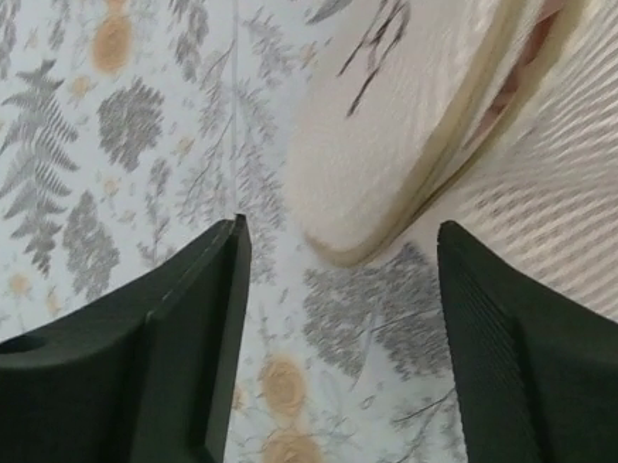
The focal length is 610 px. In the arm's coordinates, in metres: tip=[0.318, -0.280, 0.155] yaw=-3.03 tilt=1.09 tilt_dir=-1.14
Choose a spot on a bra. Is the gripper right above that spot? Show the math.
Bra: at (546, 30)
Where the gripper would land: (359, 227)
Error right in the picture ≈ 0.050 m
Error up in the picture ≈ 0.042 m
Picture right, in the arm's axes = (cos(yaw), sin(yaw)) = (cos(-3.03), sin(-3.03)) = (-0.994, -0.111)
Picture up, in the arm's axes = (-sin(yaw), cos(yaw)) = (0.111, -0.994)
Move = error right × picture right + error up × picture up = 0.050 × (-0.994, -0.111) + 0.042 × (0.111, -0.994) = (-0.045, -0.047) m
Target = tip + move = (0.318, -0.280) + (-0.045, -0.047) = (0.273, -0.327) m
Distance to move = √((-0.045)² + (-0.047)²) = 0.065 m
Lined up (within 0.02 m)? 0.065 ≥ 0.02, so no
